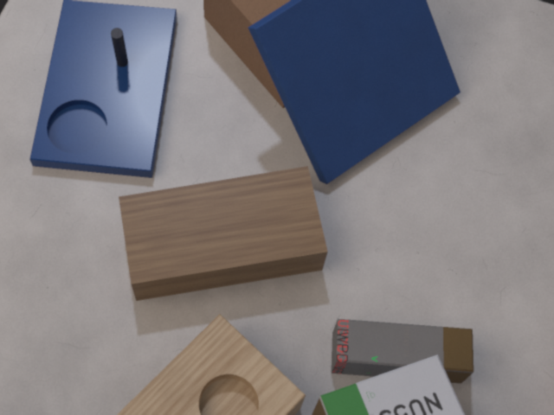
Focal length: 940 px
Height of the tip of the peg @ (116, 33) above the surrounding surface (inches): 1.1
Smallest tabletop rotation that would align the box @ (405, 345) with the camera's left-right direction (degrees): 3
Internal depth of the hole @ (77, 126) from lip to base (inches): 0.2
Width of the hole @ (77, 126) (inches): 1.3
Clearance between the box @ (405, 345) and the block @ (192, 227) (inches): 1.3
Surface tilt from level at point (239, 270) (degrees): 89
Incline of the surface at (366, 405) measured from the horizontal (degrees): 0
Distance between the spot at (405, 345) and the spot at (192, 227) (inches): 4.4
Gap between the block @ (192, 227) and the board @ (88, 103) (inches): 0.8
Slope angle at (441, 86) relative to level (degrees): 45
